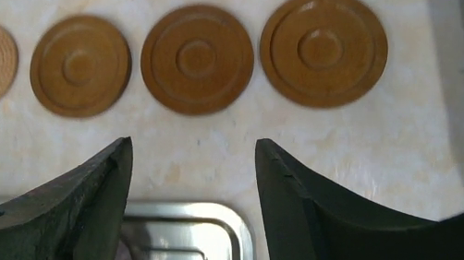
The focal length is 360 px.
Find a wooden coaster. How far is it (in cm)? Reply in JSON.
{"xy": [324, 41], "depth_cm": 32.4}
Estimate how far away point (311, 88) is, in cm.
31.8
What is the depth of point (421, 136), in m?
0.303
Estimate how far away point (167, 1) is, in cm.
36.9
